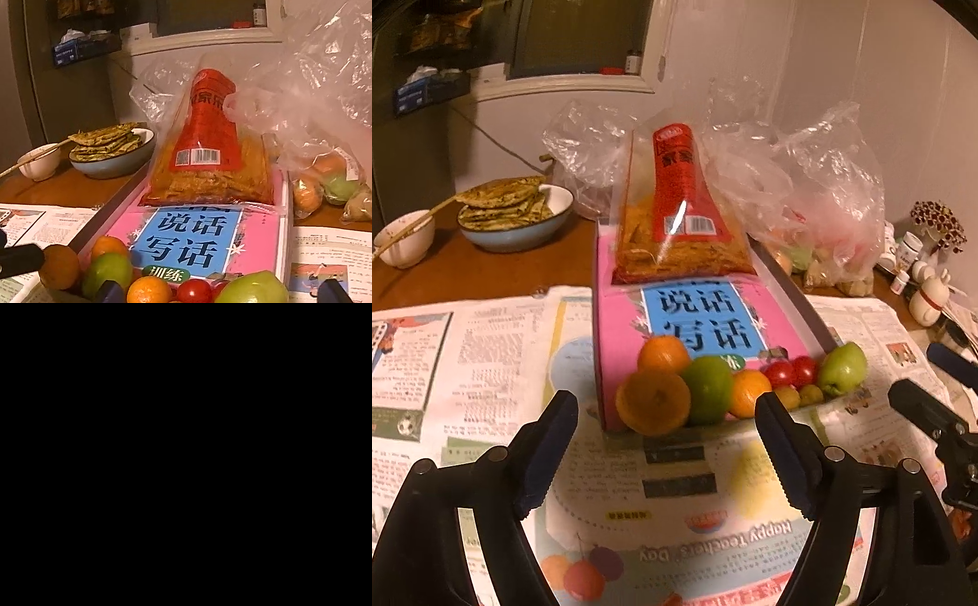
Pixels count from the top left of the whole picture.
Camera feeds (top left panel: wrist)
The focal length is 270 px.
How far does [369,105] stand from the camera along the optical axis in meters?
0.240

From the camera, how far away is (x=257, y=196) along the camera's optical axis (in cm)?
32.8

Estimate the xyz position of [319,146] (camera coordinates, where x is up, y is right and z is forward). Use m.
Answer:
(0.012, 0.161, 0.305)

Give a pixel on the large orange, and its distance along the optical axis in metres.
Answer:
(59,266), 0.194 metres

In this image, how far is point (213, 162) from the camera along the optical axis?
342mm

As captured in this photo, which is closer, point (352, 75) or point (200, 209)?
point (352, 75)

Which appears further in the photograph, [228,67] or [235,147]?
[228,67]

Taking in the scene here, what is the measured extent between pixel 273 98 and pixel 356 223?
0.631ft

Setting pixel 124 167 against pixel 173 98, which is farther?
pixel 173 98

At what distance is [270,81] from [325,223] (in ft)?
0.661

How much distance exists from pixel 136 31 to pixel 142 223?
1287 millimetres

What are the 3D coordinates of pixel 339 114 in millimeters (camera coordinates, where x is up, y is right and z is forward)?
(48, 166, 266)

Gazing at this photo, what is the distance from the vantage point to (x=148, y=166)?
0.440 metres

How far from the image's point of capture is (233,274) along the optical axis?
235 millimetres

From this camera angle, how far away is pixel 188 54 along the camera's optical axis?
4.376ft

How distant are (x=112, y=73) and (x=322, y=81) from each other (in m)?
1.344

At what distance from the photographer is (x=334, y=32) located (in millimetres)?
277

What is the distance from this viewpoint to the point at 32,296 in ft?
0.799

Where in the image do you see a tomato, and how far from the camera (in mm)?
(195, 293), 193 mm
